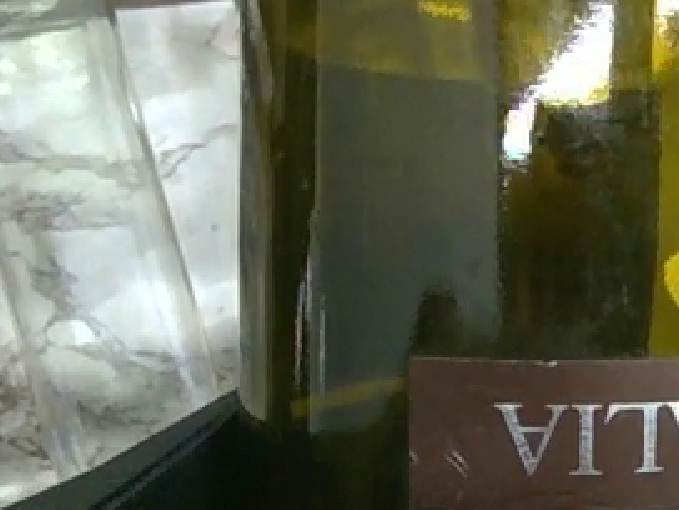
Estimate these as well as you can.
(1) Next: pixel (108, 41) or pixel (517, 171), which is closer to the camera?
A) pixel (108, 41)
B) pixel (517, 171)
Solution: B) pixel (517, 171)
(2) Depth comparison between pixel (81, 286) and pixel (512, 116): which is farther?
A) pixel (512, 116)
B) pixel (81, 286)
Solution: B) pixel (81, 286)
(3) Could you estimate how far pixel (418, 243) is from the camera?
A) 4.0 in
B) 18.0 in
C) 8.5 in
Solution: A) 4.0 in
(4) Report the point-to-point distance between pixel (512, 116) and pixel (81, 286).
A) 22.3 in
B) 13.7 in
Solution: B) 13.7 in
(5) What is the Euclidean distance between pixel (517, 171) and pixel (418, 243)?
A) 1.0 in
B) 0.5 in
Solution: B) 0.5 in
